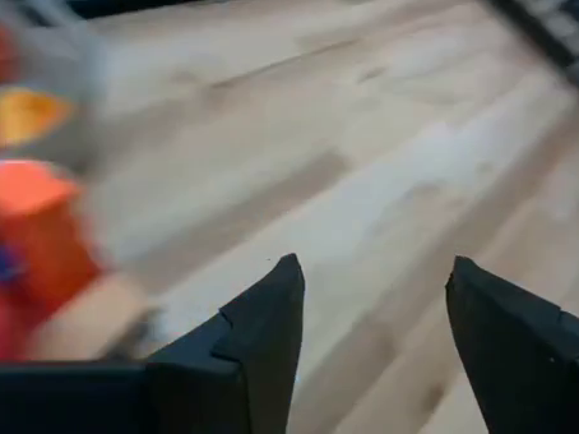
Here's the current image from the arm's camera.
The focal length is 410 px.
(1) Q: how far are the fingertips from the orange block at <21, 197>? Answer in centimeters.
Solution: about 14.4 centimeters
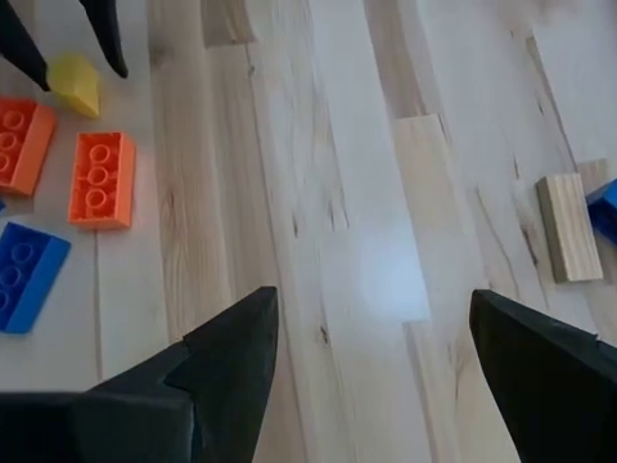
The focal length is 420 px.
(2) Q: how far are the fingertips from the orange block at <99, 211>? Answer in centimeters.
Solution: about 24.0 centimeters
